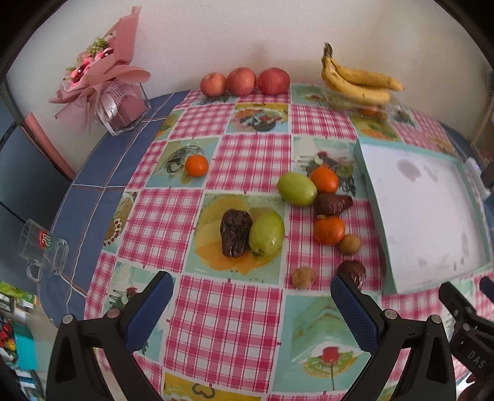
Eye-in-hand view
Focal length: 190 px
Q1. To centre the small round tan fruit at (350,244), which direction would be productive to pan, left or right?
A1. Right

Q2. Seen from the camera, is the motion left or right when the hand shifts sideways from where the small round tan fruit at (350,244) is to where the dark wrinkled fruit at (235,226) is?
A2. Left

